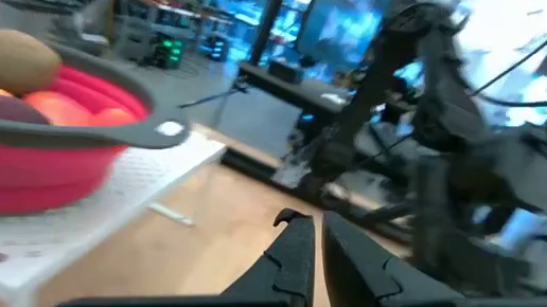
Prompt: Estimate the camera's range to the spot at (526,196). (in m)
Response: 0.268 metres

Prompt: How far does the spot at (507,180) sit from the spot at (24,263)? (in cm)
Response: 34.1 centimetres

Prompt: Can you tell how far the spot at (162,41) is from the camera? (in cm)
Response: 489.4 centimetres

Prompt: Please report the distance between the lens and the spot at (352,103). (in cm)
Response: 64.1 centimetres

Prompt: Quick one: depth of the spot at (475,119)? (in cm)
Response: 37.0 centimetres

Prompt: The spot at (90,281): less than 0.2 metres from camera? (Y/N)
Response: N

